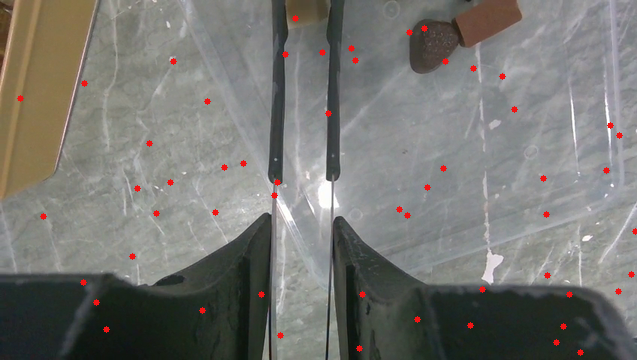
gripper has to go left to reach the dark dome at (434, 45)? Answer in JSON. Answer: {"value": false}
